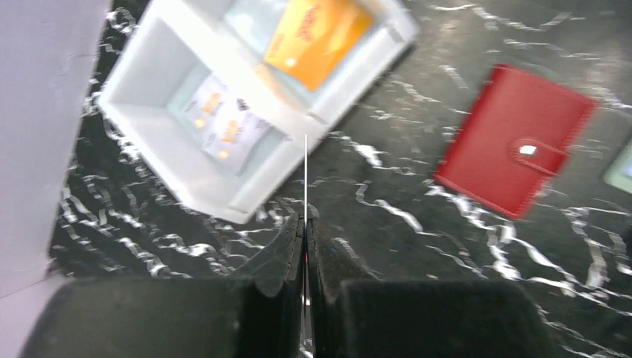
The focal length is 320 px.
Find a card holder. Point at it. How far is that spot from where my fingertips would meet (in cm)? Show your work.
Where the fingertips would meet: pixel (305, 220), depth ≈ 14.9 cm
Card holder: pixel (507, 154), depth ≈ 25.6 cm
Forward = object depth - fingertip depth = 25.6 - 14.9 = 10.7 cm
Right of the fingertips ≈ 16.1 cm
Down from the fingertips ≈ -4.0 cm
Distance = √(forward² + right² + down²) = √(10.7² + 16.1² + (-4.0)²) = 19.7 cm
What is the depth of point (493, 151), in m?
0.26
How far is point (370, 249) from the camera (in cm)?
32.6
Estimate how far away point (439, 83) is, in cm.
28.1
